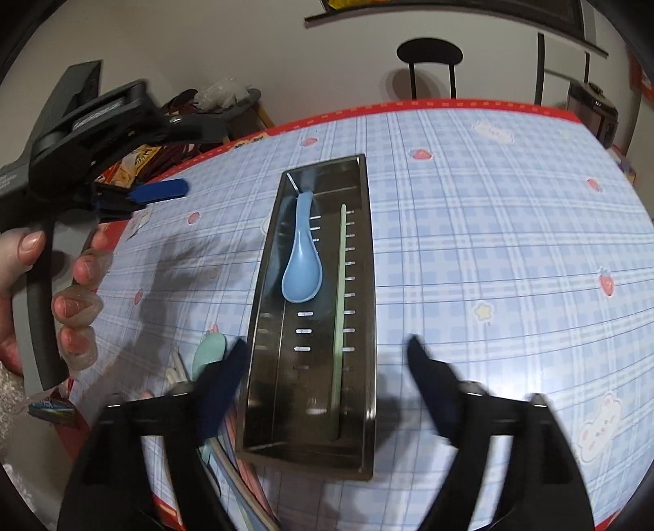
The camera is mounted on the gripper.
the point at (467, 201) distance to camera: 22.4 cm
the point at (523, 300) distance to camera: 16.0 cm
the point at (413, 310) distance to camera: 19.1 cm
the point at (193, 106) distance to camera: 76.9 cm
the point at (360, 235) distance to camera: 24.1 cm
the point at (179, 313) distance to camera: 27.0 cm
